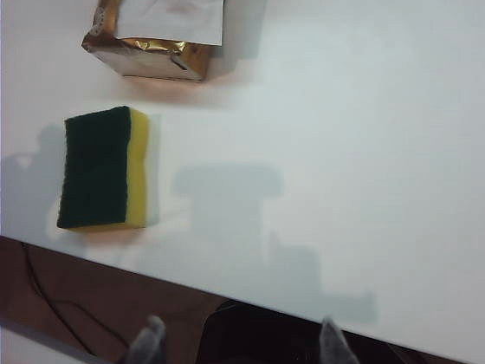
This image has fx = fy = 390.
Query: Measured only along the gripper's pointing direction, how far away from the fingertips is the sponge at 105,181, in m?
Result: 0.217 metres
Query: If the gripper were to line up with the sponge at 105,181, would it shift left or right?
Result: left
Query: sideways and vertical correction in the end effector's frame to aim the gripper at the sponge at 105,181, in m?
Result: left 0.146 metres / down 0.102 metres
